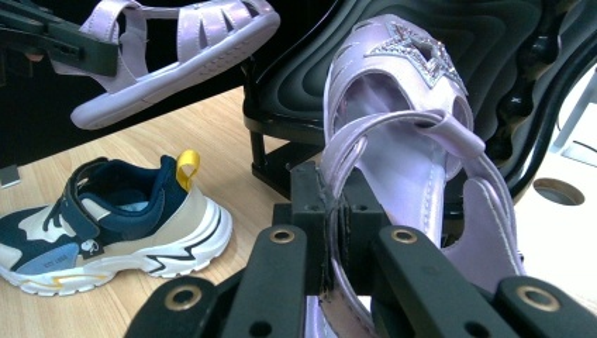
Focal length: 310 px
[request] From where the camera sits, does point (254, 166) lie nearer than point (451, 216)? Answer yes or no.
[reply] No
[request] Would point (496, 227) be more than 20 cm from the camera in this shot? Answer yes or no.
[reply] No
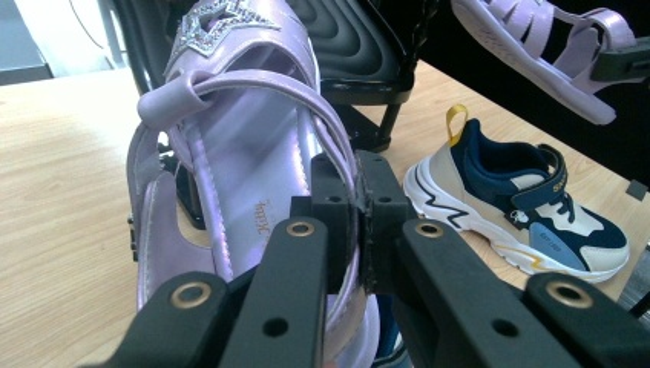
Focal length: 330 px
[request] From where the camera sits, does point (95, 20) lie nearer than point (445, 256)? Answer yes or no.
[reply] No
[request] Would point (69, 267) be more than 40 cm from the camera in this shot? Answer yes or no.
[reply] No
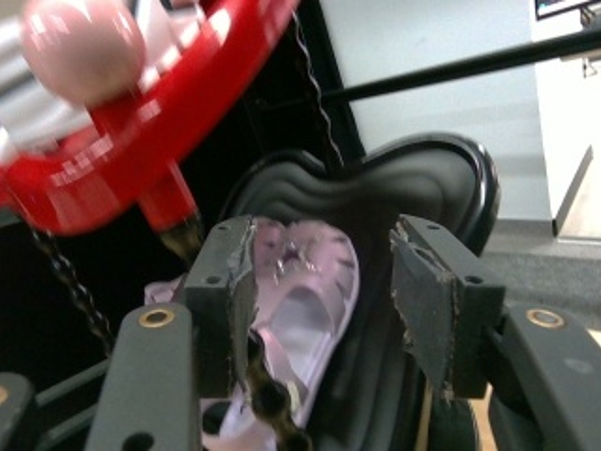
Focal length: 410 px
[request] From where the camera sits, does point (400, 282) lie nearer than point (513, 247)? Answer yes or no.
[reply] Yes
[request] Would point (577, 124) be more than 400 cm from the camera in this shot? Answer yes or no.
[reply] No
